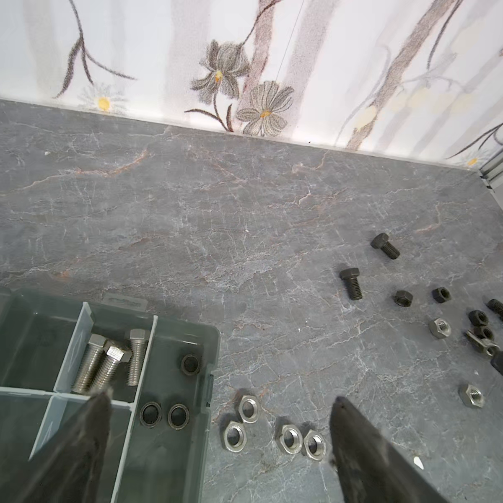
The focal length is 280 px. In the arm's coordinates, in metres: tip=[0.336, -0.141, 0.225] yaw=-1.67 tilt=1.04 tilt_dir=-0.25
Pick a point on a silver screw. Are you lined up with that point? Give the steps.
Silver screw: pixel (92, 357)
Where the gripper would land if lowered vertically: (163, 426)
Error right in the picture ≈ -0.074 m
Error up in the picture ≈ 0.053 m
Picture right, in the arm's axes = (cos(yaw), sin(yaw)) = (cos(-1.67), sin(-1.67)) = (-0.099, -0.995)
Picture up, in the arm's axes = (-sin(yaw), cos(yaw)) = (0.995, -0.099)
Move = error right × picture right + error up × picture up = -0.074 × (-0.099, -0.995) + 0.053 × (0.995, -0.099) = (0.060, 0.068) m
New position = tip + move = (0.336, -0.141) + (0.060, 0.068) = (0.396, -0.073) m
Length of the move = √(0.060² + 0.068²) = 0.091 m
Lined up (within 0.02 m)? 0.091 ≥ 0.02, so no
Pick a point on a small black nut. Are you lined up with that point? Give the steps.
Small black nut: pixel (402, 297)
Where the gripper would land if lowered vertically: (163, 426)
Error right in the picture ≈ 0.319 m
Error up in the picture ≈ 0.144 m
Picture right, in the arm's axes = (cos(yaw), sin(yaw)) = (cos(-1.67), sin(-1.67)) = (-0.099, -0.995)
Picture up, in the arm's axes = (-sin(yaw), cos(yaw)) = (0.995, -0.099)
Move = error right × picture right + error up × picture up = 0.319 × (-0.099, -0.995) + 0.144 × (0.995, -0.099) = (0.112, -0.332) m
New position = tip + move = (0.336, -0.141) + (0.112, -0.332) = (0.448, -0.473) m
Length of the move = √(0.112² + (-0.332)²) = 0.350 m
Lined up (within 0.02 m)? 0.350 ≥ 0.02, so no
